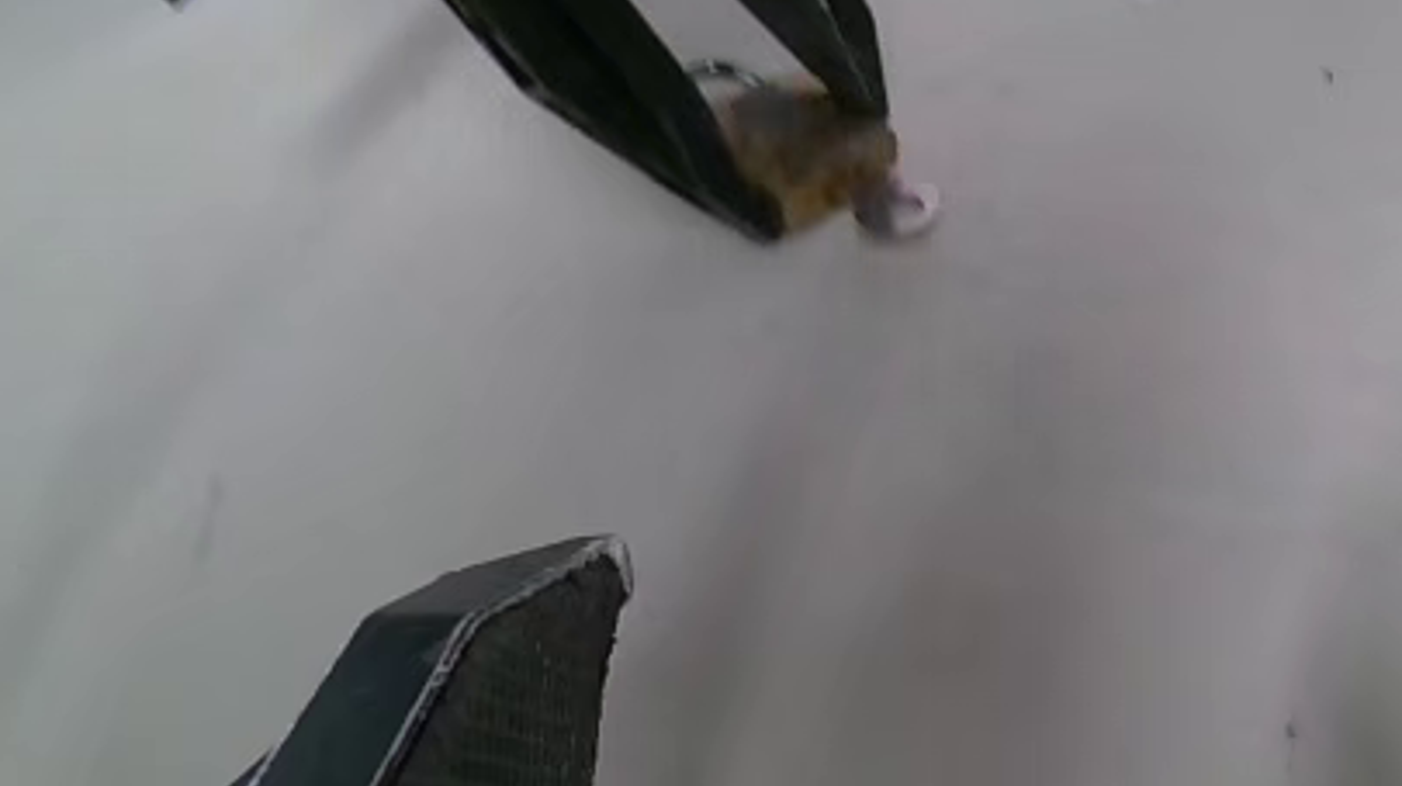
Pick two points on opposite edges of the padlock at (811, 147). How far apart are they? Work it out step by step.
True span ≈ 1.7 cm
Edge pixels: (756, 185), (854, 118)
Span in pixels = √((854 − 756)² + (185 − 118)²) = 119 px
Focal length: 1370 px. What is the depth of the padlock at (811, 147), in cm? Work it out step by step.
Distance from the camera = focal length × true span / span in pixels = 1370 × 1.7 / 119 = 19.6 cm
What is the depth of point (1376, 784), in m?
0.133
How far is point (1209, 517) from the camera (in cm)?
15.5
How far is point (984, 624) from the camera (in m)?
0.152
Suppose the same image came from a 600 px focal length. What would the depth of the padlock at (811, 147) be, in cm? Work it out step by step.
Distance from the camera = focal length × true span / span in pixels = 600 × 1.7 / 119 = 8.6 cm
